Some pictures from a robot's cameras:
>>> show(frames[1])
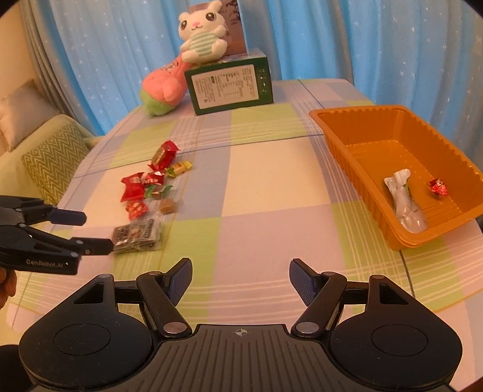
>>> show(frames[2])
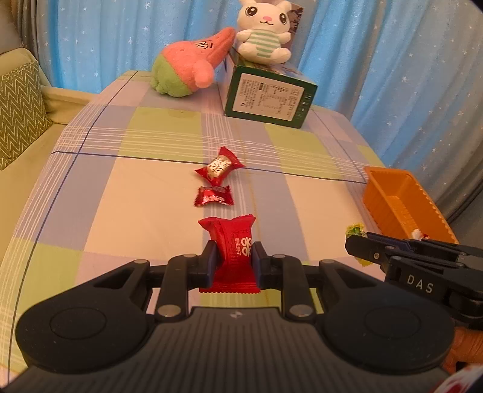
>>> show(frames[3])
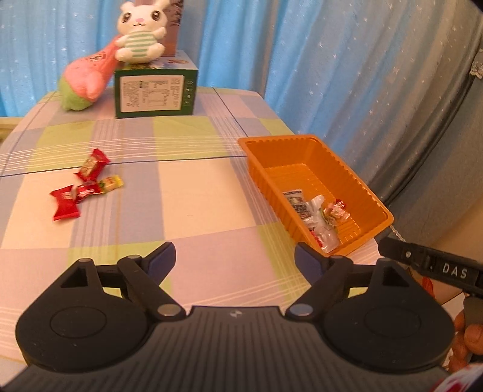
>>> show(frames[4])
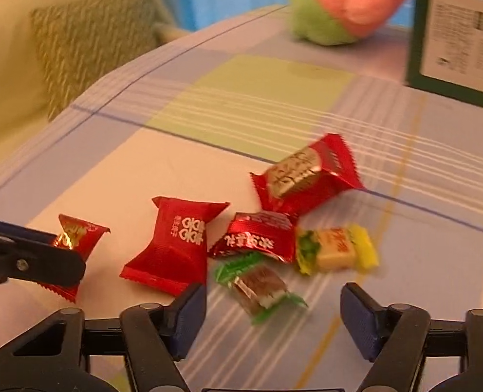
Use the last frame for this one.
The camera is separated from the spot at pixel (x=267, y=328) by 17.0 centimeters.
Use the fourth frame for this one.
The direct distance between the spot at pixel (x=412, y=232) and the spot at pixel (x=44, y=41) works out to 113.0 centimeters.
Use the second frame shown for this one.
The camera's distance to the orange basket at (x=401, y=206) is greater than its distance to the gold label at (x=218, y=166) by 11.0 centimeters.
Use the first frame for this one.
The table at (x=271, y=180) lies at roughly 33.3 centimeters from the camera.
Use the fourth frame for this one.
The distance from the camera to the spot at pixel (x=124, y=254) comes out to 21.4 centimeters.
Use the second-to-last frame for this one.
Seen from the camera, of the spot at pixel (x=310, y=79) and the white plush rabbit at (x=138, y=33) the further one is the spot at pixel (x=310, y=79).
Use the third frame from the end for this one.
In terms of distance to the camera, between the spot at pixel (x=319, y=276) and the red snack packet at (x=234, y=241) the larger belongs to the red snack packet at (x=234, y=241).
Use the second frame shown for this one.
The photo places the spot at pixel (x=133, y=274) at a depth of 8.1 centimeters.
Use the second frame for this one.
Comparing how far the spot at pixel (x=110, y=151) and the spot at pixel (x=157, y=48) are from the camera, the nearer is the spot at pixel (x=110, y=151).
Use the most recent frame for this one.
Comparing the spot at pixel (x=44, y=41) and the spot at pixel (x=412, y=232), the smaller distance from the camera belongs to the spot at pixel (x=412, y=232).
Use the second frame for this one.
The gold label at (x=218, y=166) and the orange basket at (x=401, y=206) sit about 45.3 centimeters from each other.
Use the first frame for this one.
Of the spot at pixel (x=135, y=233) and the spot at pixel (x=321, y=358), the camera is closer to the spot at pixel (x=321, y=358).
